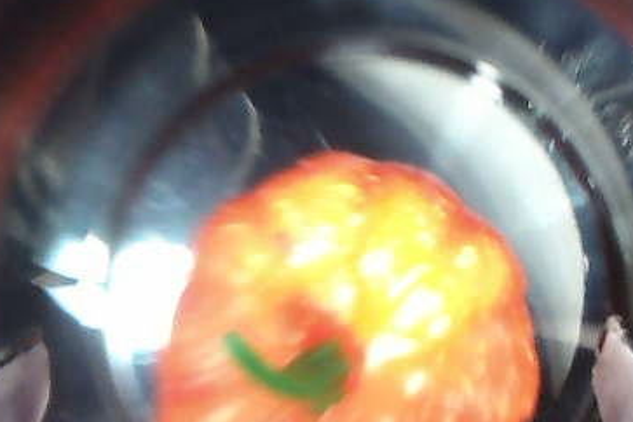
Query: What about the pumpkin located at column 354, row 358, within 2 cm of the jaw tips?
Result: yes
